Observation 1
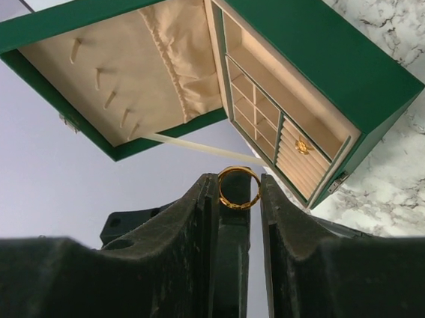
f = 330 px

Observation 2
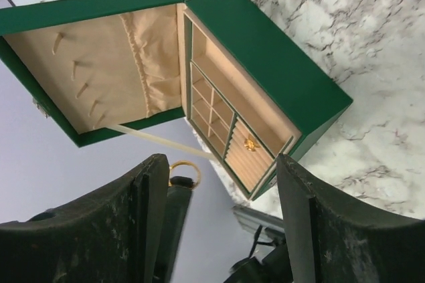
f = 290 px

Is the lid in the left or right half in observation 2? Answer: left
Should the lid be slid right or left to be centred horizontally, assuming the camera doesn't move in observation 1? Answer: right
